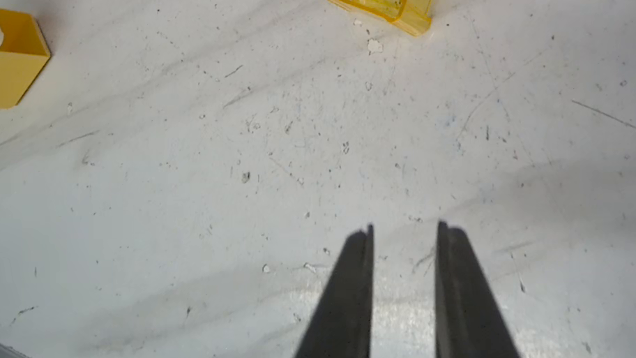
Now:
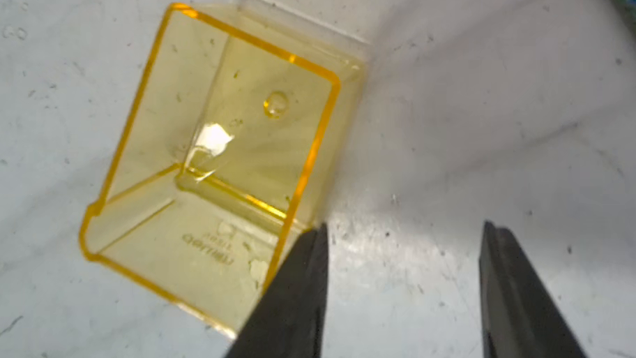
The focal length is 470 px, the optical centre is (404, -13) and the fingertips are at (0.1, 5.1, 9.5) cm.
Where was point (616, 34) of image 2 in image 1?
out of view
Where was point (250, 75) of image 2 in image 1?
out of view
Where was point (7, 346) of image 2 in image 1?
[231, 82]
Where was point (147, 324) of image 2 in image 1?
[306, 73]
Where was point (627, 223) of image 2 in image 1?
[588, 22]
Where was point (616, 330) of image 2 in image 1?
[577, 88]
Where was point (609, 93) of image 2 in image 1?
out of view
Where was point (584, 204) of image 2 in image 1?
[564, 10]
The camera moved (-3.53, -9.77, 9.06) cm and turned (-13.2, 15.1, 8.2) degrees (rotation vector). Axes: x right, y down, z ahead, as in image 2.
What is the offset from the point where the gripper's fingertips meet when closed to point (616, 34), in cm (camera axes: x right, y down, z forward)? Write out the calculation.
In image 1: out of view, so can't triangulate
Depth ~ 12.1 cm
Right of the camera = (x - centre x) * depth / focal length = (616 - 404) * 12.1 / 470 = 5.5 cm
Down from the camera = (y - centre y) * depth / focal length = (34 - (-13)) * 12.1 / 470 = 1.2 cm
Offset = (right, down, depth) - fingertips = (5.5, 1.2, 12.1) - (0.1, 5.1, 9.5) = (5.4, -3.9, 2.6) cm
Is that point where the fingertips would close? no
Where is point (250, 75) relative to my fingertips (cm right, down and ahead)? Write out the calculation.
In image 1: out of view, so can't triangulate
Depth ~ 13.6 cm
Right of the camera ~ -4.5 cm
Down from the camera ~ 2.4 cm
Offset = (right, down, depth) - fingertips = (-4.5, 2.4, 13.6) - (0.1, 5.1, 9.5) = (-4.6, -2.7, 4.1) cm
Is that point where the fingertips would close? no
